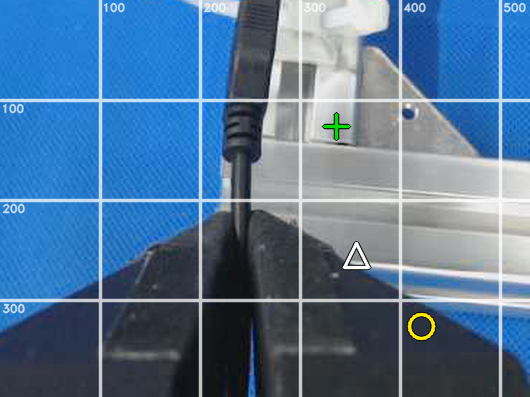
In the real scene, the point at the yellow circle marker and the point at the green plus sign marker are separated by 5 inches, point to point.
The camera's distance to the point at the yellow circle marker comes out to 4 inches.
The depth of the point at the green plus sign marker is 9 inches.
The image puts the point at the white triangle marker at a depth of 8 inches.
